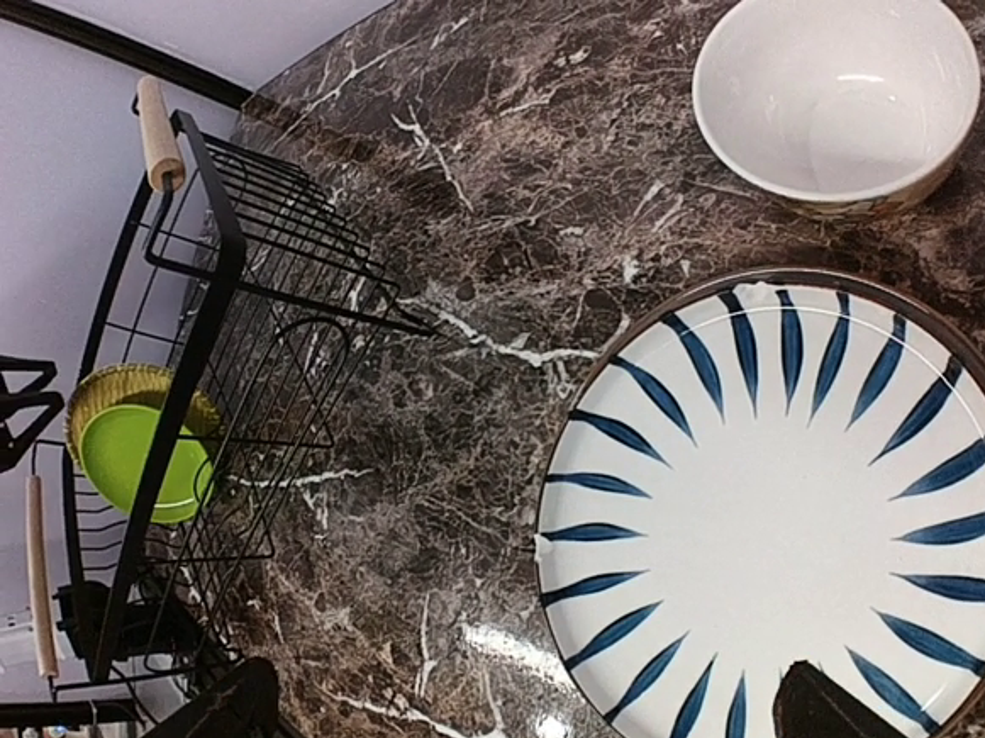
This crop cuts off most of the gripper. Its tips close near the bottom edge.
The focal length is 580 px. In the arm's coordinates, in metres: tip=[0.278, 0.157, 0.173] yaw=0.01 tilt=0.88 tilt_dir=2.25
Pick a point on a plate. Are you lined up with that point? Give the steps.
Plate: at (792, 474)
Spot straight below the gripper: (752, 599)
Gap right in the image ≈ 0.017 m
Gap up in the image ≈ 0.048 m
Image right, in the arm's axes = (cos(yaw), sin(yaw)) = (cos(0.01), sin(0.01)) = (1.000, 0.010)
Image up, in the arm's axes = (-sin(yaw), cos(yaw)) = (-0.010, 1.000)
Move = gap right × image right + gap up × image up = 0.017 × (1.000, 0.010) + 0.048 × (-0.010, 1.000) = (0.017, 0.048) m
Target = tip + move = (0.278, 0.157) + (0.017, 0.048) = (0.295, 0.205) m
Length of the move = √(0.017² + 0.048²) = 0.051 m
Lined up (within 0.02 m)? 0.051 ≥ 0.02, so no
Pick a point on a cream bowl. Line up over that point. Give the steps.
Cream bowl: at (838, 102)
Spot straight below the gripper: (752, 599)
Gap right in the image ≈ 0.065 m
Gap up in the image ≈ 0.210 m
Image right, in the arm's axes = (cos(yaw), sin(yaw)) = (cos(0.01), sin(0.01)) = (1.000, 0.010)
Image up, in the arm's axes = (-sin(yaw), cos(yaw)) = (-0.010, 1.000)
Move = gap right × image right + gap up × image up = 0.065 × (1.000, 0.010) + 0.210 × (-0.010, 1.000) = (0.063, 0.211) m
Target = tip + move = (0.278, 0.157) + (0.063, 0.211) = (0.341, 0.368) m
Length of the move = √(0.063² + 0.211²) = 0.220 m
Lined up before moving (within 0.02 m)? 0.220 ≥ 0.02, so no
